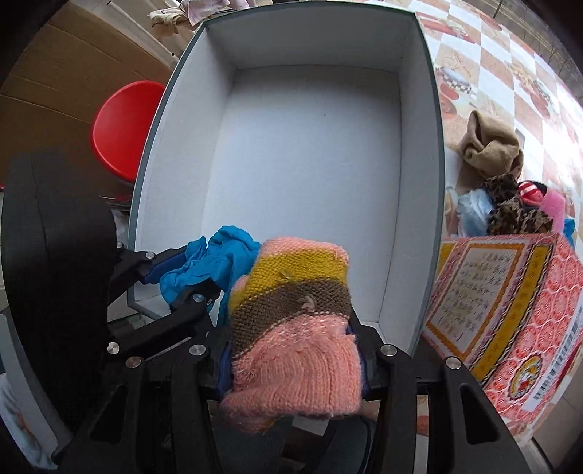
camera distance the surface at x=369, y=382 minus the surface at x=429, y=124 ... -42 mm
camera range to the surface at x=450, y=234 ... 180 mm
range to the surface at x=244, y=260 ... 127 mm
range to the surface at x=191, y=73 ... 149 mm
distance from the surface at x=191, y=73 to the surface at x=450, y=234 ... 294 mm
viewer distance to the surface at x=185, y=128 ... 172 mm
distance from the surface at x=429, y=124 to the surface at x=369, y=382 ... 144 mm
